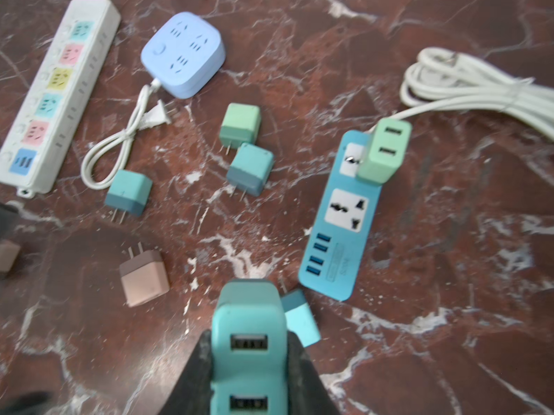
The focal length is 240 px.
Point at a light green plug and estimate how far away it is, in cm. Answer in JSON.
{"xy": [385, 150], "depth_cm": 19.5}
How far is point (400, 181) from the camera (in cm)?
25.9
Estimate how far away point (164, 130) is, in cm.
33.3
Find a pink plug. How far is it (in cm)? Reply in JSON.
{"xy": [144, 276], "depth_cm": 25.8}
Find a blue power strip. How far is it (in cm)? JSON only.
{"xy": [336, 250], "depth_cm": 22.6}
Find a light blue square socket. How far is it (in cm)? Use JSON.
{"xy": [184, 53], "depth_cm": 32.0}
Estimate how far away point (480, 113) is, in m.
0.26
